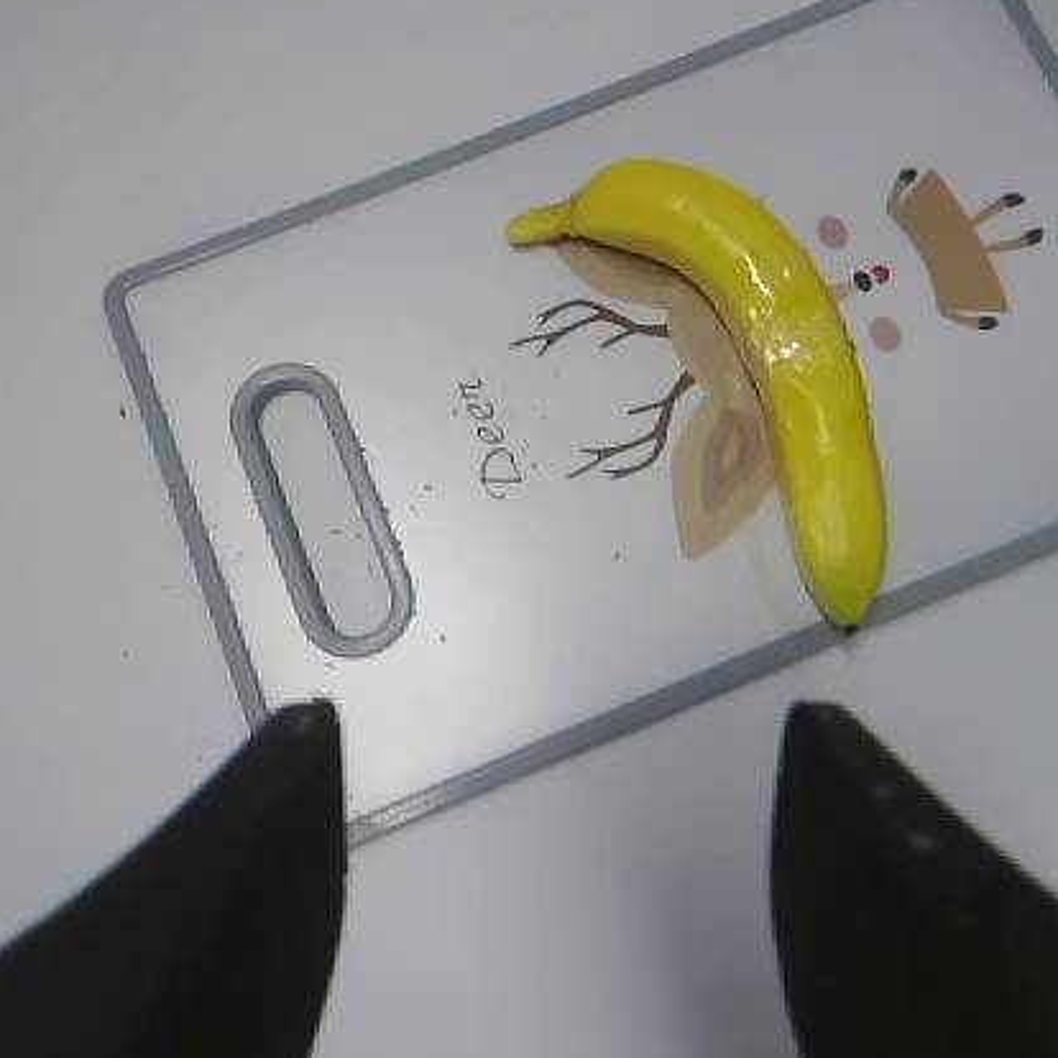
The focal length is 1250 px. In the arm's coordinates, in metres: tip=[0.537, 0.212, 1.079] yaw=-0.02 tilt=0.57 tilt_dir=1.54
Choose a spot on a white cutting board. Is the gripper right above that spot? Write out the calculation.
White cutting board: pixel (566, 627)
Spot straight below the gripper: (539, 751)
Offset right in the image ≈ 0.009 m
Offset up in the image ≈ 0.041 m
Image right, in the arm's axes = (cos(yaw), sin(yaw)) = (cos(-0.02), sin(-0.02)) = (1.000, -0.020)
Image up, in the arm's axes = (-sin(yaw), cos(yaw)) = (0.020, 1.000)
Move = offset right * image right + offset up * image up = 0.009 * (1.000, -0.020) + 0.041 * (0.020, 1.000) = (0.010, 0.041) m
New position = tip + move = (0.537, 0.212) + (0.010, 0.041) = (0.547, 0.253) m
Distance to move = sqrt(0.010^2 + 0.041^2) = 0.042 m
Lined up (within 0.02 m)? 0.042 >= 0.02, so no
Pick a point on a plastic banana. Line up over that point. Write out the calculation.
Plastic banana: pixel (668, 213)
Spot straight below the gripper: (539, 751)
Offset right in the image ≈ 0.040 m
Offset up in the image ≈ 0.176 m
Image right, in the arm's axes = (cos(yaw), sin(yaw)) = (cos(-0.02), sin(-0.02)) = (1.000, -0.020)
Image up, in the arm's axes = (-sin(yaw), cos(yaw)) = (0.020, 1.000)
Move = offset right * image right + offset up * image up = 0.040 * (1.000, -0.020) + 0.176 * (0.020, 1.000) = (0.044, 0.175) m
New position = tip + move = (0.537, 0.212) + (0.044, 0.175) = (0.581, 0.387) m
Distance to move = sqrt(0.044^2 + 0.175^2) = 0.180 m
Lined up to begin with (within 0.02 m)? 0.180 >= 0.02, so no
